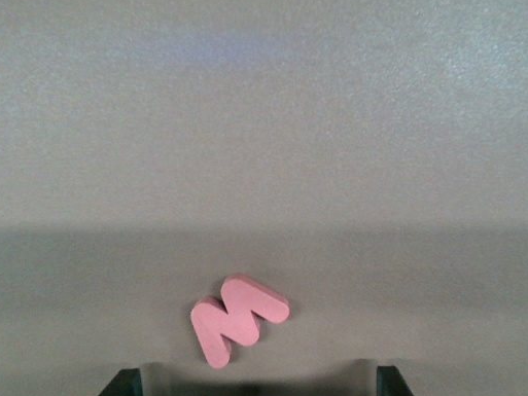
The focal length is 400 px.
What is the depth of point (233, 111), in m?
0.14
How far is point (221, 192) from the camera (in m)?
0.14
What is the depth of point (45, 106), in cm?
13.8
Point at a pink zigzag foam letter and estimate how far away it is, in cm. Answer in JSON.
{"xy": [248, 298], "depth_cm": 14.1}
